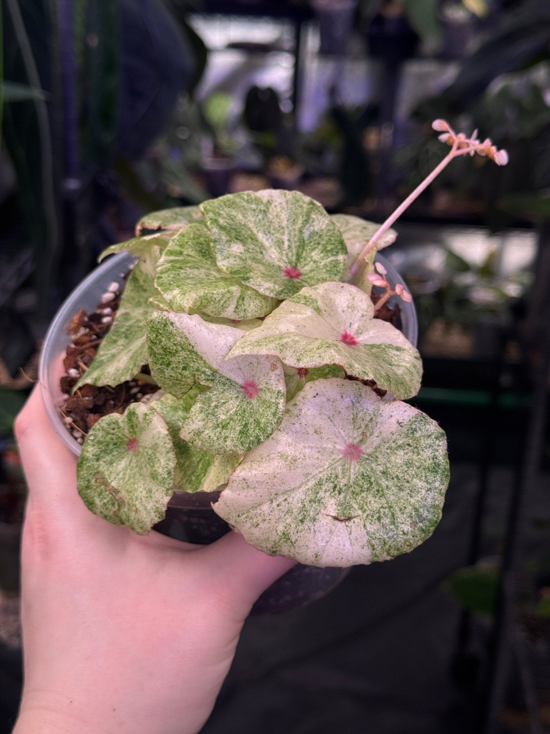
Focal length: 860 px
Any idea how wide the potted plant @ (253, 385) is? A rough figure will do. Answer: I'd say 12 cm.
The pot rim @ (109, 275) — how long is it? A rough figure will do. Answer: Around 13 cm, longest side.
Which is the more distant of the pot rim @ (109, 275) and the green mottled leaf @ (339, 479)? Answer: The pot rim lies farther out.
Quick check: width of the green mottled leaf @ (339, 479)? A rough figure will do. Answer: Probably around 6 cm.
the depth at the pink flower stalk @ (455, 150)? A rough figure will do. Answer: 26 cm from the camera.
